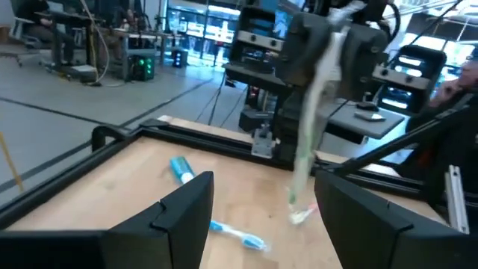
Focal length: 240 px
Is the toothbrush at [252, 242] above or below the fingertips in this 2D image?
below
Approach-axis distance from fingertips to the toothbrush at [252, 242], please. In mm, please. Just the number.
176
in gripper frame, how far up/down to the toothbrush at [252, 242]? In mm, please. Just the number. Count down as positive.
204
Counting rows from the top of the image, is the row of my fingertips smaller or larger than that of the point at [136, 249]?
smaller
